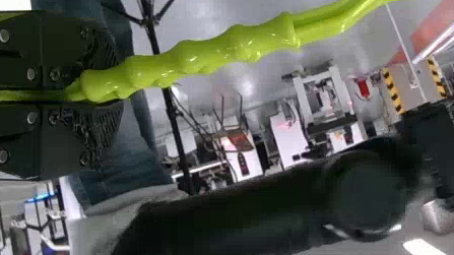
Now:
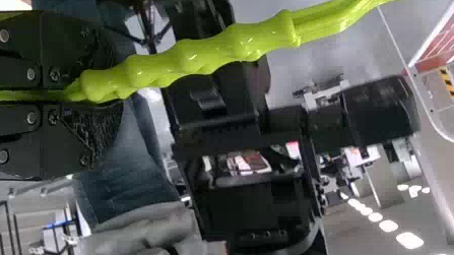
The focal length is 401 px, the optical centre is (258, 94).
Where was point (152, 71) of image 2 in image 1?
moved
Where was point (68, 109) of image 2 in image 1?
on the gripper
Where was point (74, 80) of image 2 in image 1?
on the gripper
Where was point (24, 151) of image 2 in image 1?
on the gripper
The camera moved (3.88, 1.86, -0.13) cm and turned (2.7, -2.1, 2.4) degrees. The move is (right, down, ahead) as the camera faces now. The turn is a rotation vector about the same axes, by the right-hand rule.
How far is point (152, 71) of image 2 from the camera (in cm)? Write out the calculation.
Same point in image 1: it moved, so can't triangulate
Estimated depth: about 15.1 cm
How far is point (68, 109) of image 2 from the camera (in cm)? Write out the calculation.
Same point in image 1: it moves with the camera, so can't triangulate
Estimated depth: about 16.2 cm
